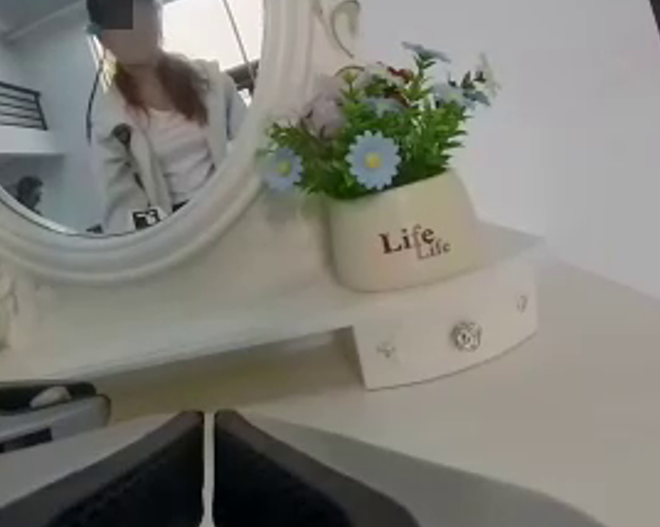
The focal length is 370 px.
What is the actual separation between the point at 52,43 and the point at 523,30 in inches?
21.89

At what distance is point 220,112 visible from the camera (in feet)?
1.18

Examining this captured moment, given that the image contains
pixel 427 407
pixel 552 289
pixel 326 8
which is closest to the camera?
pixel 427 407

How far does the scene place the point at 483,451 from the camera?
245 millimetres

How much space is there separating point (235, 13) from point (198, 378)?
41.3cm

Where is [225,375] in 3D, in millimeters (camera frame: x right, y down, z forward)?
(-113, 129, 402)

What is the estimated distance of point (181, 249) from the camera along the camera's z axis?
36.5 cm

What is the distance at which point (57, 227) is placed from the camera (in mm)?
356

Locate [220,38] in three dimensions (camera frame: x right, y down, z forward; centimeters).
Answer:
(-10.4, -24.0, 34.3)

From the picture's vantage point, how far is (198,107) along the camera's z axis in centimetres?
35.7

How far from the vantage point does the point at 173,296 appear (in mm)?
384

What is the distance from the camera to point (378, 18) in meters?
0.35

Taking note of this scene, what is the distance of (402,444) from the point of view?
26.8 centimetres

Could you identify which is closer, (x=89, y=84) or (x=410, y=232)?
(x=410, y=232)

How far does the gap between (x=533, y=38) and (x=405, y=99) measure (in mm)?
272

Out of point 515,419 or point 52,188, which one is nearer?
point 515,419

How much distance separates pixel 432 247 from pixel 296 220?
154mm

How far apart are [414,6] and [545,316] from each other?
0.34 meters

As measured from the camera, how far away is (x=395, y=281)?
0.30m

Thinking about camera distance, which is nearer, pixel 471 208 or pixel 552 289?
pixel 471 208

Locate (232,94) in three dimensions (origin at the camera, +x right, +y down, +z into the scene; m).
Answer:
(-0.095, -0.177, 0.357)

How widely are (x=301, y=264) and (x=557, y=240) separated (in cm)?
32.3

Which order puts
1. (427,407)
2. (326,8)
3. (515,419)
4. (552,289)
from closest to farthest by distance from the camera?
1. (515,419)
2. (427,407)
3. (326,8)
4. (552,289)
